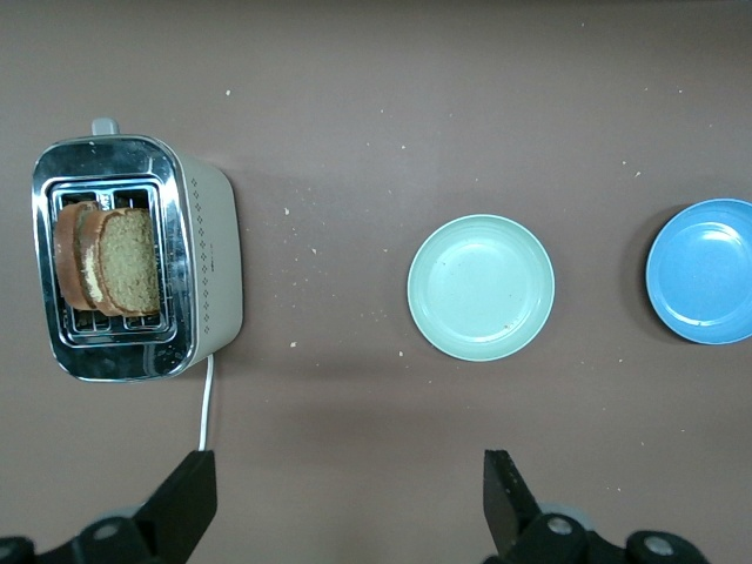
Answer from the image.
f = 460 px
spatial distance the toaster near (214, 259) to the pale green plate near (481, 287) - 35 centimetres
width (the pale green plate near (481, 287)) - 20 centimetres
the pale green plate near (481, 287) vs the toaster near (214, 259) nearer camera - the toaster
